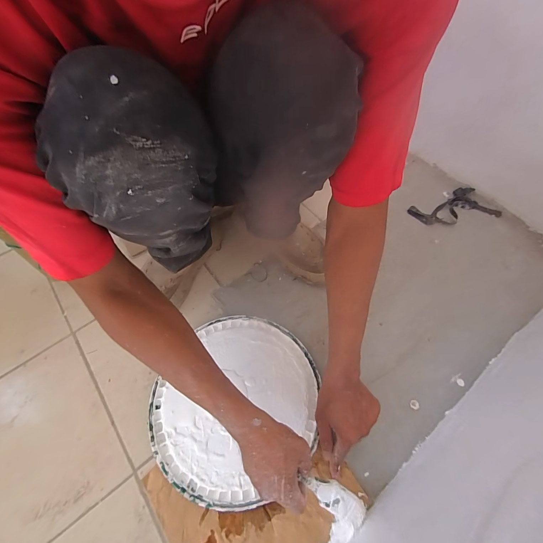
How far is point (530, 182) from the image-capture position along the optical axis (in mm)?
658

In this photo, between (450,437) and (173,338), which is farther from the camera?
(450,437)

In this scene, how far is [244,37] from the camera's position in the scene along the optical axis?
7.20 inches

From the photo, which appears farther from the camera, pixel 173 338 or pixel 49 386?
pixel 49 386

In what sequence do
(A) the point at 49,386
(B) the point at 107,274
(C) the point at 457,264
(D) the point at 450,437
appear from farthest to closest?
(C) the point at 457,264 > (A) the point at 49,386 > (D) the point at 450,437 > (B) the point at 107,274

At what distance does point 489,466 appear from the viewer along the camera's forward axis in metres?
0.318

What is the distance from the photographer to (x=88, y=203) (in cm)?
20.2

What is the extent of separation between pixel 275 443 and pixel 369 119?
0.373 meters

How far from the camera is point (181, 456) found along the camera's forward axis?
458mm

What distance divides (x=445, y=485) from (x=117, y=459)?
49.5 cm

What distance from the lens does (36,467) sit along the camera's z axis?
477mm

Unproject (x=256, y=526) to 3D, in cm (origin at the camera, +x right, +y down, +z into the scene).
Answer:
(-2.2, 38.4, 41.9)

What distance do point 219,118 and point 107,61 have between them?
77 millimetres

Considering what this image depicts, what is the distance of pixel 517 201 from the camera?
0.714 meters

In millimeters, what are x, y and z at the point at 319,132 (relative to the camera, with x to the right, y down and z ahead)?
(36, -104, 208)

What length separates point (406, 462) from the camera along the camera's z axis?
18.10 inches

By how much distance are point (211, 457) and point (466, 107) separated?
918 millimetres

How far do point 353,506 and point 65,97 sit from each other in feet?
1.818

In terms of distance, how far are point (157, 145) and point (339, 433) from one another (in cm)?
44.8

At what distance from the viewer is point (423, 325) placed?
0.588 metres

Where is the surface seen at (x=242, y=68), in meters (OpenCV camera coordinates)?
(-0.020, -0.135, 0.186)

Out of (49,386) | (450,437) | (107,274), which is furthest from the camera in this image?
(49,386)

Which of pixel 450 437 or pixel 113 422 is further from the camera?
pixel 113 422
